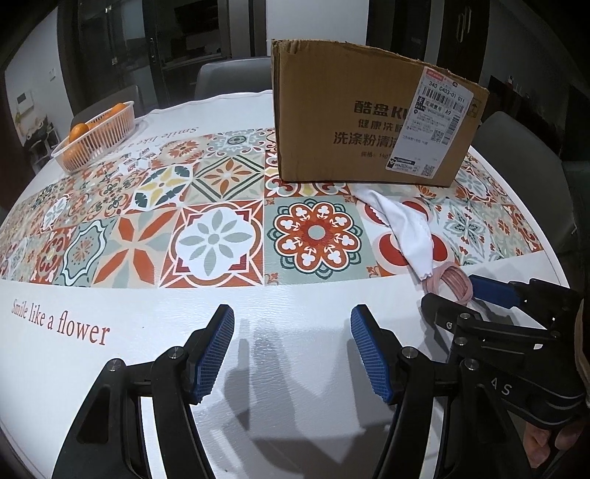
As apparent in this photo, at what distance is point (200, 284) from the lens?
165 mm

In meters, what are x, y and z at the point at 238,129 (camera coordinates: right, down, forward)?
(-0.092, -0.208, 0.340)

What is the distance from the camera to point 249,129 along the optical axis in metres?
0.337

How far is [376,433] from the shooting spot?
101 mm

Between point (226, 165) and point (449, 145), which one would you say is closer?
point (449, 145)

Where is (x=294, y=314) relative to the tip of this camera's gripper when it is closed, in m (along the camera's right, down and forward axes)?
(0.002, 0.009, 0.022)

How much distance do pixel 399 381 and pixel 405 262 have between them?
5.30 inches

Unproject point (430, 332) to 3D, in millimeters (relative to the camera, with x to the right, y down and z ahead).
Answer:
(105, 61, 140)

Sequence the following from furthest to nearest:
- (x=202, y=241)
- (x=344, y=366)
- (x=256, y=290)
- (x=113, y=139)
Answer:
(x=113, y=139) > (x=202, y=241) > (x=256, y=290) > (x=344, y=366)

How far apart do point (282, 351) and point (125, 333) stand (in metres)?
0.127

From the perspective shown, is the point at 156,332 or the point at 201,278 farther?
the point at 201,278

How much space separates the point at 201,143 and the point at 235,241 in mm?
227

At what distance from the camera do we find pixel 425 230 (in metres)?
0.181

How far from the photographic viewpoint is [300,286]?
0.544 feet

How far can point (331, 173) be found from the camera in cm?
22.9

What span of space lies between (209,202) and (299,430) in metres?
0.218

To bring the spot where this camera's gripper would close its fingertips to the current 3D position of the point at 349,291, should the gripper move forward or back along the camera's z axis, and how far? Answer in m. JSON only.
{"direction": "forward", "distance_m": 0.033}

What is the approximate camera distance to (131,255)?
181mm

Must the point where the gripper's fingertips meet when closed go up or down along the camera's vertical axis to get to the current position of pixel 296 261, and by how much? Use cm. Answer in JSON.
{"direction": "up", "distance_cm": 2.6}

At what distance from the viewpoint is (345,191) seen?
23.3cm

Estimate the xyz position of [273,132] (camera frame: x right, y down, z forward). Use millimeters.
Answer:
(-29, -190, 327)

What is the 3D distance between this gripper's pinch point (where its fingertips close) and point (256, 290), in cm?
4.3

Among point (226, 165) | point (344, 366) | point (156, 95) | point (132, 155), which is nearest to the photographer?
point (344, 366)

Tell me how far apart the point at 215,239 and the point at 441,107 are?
0.258m

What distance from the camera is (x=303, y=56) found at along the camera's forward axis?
12.8 centimetres

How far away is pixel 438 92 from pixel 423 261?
0.166 m

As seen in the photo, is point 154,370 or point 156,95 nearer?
point 154,370
